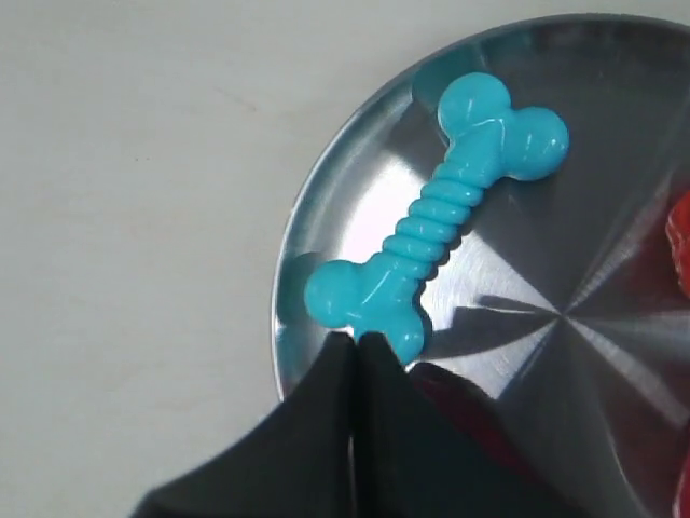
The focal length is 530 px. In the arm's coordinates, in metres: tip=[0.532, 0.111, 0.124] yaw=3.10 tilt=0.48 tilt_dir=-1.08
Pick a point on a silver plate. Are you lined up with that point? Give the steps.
Silver plate: at (556, 307)
Going straight down, the gripper lands at: (406, 331)
Offset right in the image ≈ 0.062 m
Offset up in the image ≈ 0.012 m
Image right, in the arm's axes = (cos(yaw), sin(yaw)) = (cos(3.10), sin(3.10)) = (-0.999, 0.042)
Image up, in the arm's axes = (-sin(yaw), cos(yaw)) = (-0.042, -0.999)
Move = offset right × image right + offset up × image up = 0.062 × (-0.999, 0.042) + 0.012 × (-0.042, -0.999) = (-0.062, -0.009) m
New position = tip + move = (0.532, 0.111) + (-0.062, -0.009) = (0.470, 0.102) m
Distance to move = √((-0.062)² + (-0.009)²) = 0.063 m
Lined up (within 0.02 m)? 0.063 ≥ 0.02, so no
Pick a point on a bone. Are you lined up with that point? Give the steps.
Bone: at (497, 140)
Going straight down, the gripper lands at: (406, 331)
Offset right in the image ≈ 0.036 m
Offset up in the image ≈ 0.080 m
Image right, in the arm's axes = (cos(yaw), sin(yaw)) = (cos(3.10), sin(3.10)) = (-0.999, 0.042)
Image up, in the arm's axes = (-sin(yaw), cos(yaw)) = (-0.042, -0.999)
Move = offset right × image right + offset up × image up = 0.036 × (-0.999, 0.042) + 0.080 × (-0.042, -0.999) = (-0.039, -0.078) m
New position = tip + move = (0.532, 0.111) + (-0.039, -0.078) = (0.493, 0.033) m
Distance to move = √((-0.039)² + (-0.078)²) = 0.087 m
Lined up (within 0.02 m)? 0.087 ≥ 0.02, so no
